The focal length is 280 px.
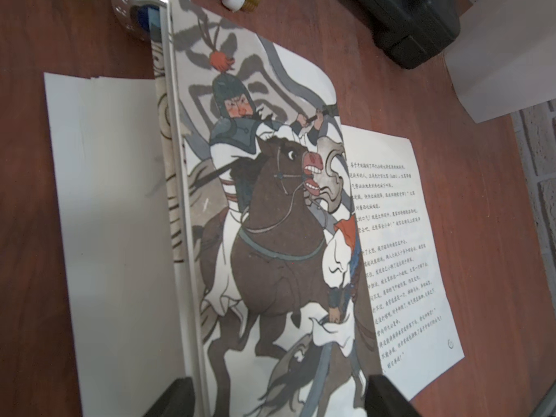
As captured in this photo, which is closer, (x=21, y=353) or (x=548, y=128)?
(x=21, y=353)

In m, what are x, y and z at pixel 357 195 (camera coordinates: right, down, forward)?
(0.067, -0.010, 0.234)

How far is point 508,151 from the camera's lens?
53.1 cm

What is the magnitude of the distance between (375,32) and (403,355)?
0.311 metres

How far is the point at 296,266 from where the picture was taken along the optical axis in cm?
14.1

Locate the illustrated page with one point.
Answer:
[270, 238]

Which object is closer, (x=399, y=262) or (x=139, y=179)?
(x=139, y=179)

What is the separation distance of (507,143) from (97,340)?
696 mm

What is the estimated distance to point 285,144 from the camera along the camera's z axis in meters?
0.158

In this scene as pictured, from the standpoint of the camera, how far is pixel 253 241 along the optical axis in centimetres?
13.0

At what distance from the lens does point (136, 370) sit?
0.418 feet

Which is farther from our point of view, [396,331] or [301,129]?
[396,331]

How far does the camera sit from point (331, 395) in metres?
0.135

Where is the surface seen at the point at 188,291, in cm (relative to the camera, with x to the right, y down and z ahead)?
(-3.6, 3.1, 11.0)

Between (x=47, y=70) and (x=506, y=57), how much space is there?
495 mm

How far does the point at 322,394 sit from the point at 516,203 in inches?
22.22

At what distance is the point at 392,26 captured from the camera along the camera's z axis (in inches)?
11.29

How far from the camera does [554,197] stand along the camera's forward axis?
54.6 cm
